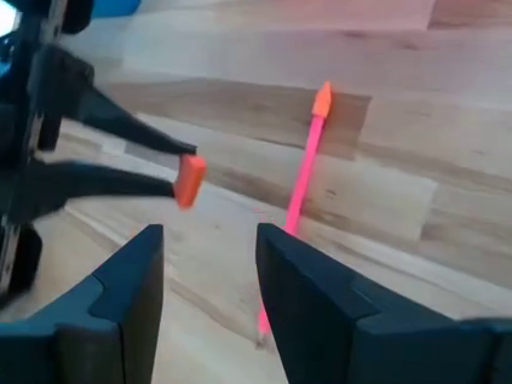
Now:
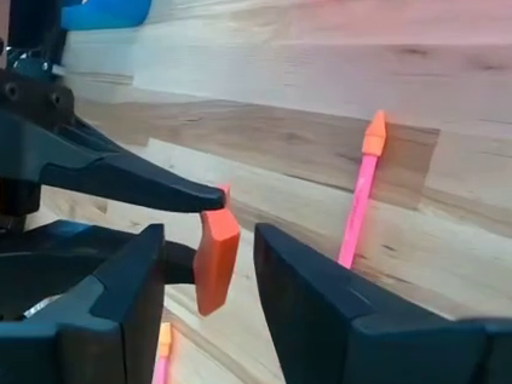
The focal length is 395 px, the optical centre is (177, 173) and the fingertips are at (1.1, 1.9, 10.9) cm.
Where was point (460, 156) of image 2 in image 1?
[386, 116]
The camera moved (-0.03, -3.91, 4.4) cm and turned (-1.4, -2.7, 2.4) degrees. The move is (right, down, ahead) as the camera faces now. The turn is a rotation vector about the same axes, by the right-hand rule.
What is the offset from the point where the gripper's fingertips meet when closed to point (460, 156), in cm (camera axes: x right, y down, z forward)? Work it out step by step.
In image 1: (386, 116)
Lens distortion: small
Corrected for the turn = (386, 116) rotated by (1.4, 2.7, -2.4) degrees = (409, 95)
Disparity in y = 95 - 156 = -61 px
Pixels from centre = 95 - 173 = -78 px
Depth = (focal length * move down - pixels from centre * move ahead) / disparity = (395 * (-3.91) - (-78) * 4.4) / (-61) = (-1544.45 - (-343.2)) / (-61) = -1201.25 / (-61) = 19.7 cm
Right of the camera ~ 14.3 cm
Down from the camera ~ -0.9 cm
From the fingertips = (right, down, depth) - fingertips = (14.3, -0.9, 19.7) - (1.1, 1.9, 10.9) = (13.2, -2.8, 8.8) cm
Would the fingertips close on that exact spot? no
